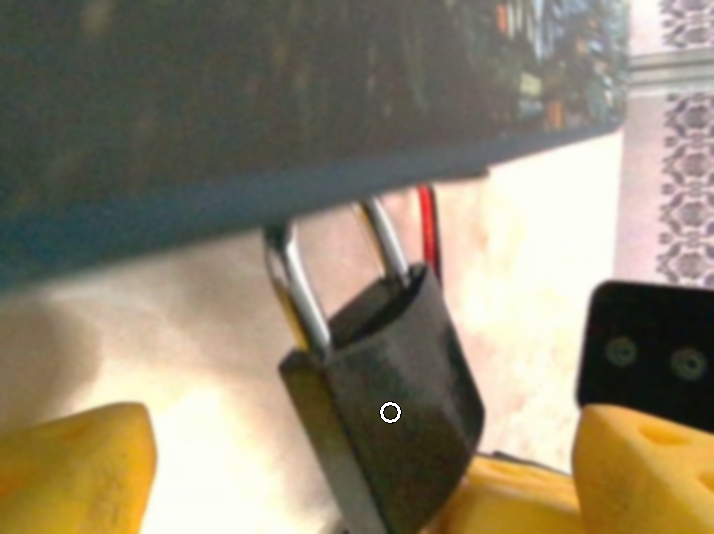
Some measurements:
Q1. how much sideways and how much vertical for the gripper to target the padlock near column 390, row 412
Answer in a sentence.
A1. That's 3 millimetres right and 18 millimetres up.

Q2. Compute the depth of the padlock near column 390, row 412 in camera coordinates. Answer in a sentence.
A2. That's 74 millimetres.

